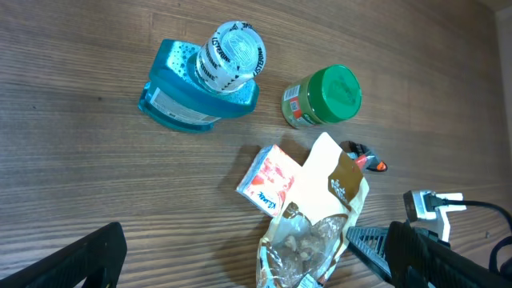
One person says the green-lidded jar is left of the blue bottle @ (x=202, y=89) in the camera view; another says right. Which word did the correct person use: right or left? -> right
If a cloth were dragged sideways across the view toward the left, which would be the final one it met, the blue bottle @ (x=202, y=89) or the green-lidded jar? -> the blue bottle
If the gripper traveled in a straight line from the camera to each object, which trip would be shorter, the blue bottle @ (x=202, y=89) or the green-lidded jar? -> the blue bottle
